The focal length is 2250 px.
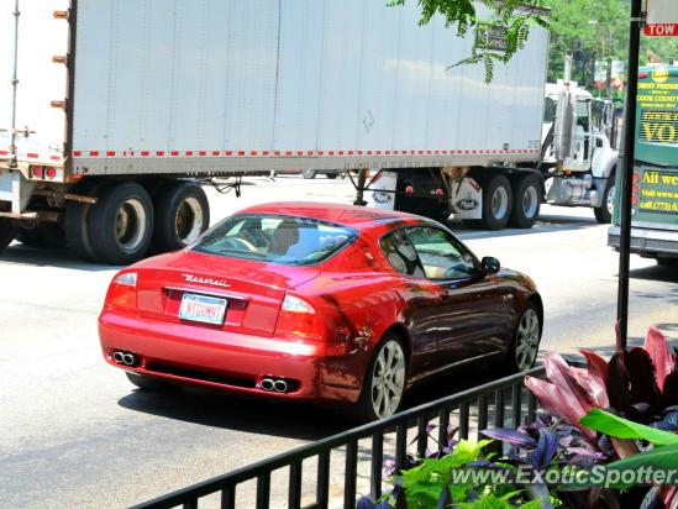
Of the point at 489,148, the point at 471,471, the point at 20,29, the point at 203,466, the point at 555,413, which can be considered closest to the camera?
the point at 471,471

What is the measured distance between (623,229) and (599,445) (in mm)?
4416

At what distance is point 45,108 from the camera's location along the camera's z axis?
91.2 feet

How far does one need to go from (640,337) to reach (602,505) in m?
15.6

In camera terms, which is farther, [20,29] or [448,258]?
[20,29]

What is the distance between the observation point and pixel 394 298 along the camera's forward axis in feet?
48.1

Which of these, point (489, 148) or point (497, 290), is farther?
point (489, 148)

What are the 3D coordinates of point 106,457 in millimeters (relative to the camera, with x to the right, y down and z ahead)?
(-1332, 1166, 12939)

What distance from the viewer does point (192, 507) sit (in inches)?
210

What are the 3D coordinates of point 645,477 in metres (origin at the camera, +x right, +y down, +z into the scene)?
(0.63, 0.46, 4.67)

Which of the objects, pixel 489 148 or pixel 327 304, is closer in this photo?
pixel 327 304

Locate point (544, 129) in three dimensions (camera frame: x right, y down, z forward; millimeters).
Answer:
(4849, -2965, 53269)

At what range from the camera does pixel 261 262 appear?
14659 millimetres

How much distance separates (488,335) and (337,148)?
2040 centimetres

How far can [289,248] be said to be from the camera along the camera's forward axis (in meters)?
15.0

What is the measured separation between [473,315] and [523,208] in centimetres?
3119

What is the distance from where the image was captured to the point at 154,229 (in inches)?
1232

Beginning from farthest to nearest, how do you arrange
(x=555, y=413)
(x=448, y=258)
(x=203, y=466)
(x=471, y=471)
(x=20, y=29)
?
(x=20, y=29), (x=448, y=258), (x=203, y=466), (x=555, y=413), (x=471, y=471)

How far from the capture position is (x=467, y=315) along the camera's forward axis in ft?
53.7

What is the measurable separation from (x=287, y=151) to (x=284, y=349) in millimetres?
21267

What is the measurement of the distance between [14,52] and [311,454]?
2245 centimetres

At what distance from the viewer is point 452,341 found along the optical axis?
16050 mm

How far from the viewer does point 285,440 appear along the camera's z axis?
46.0 ft
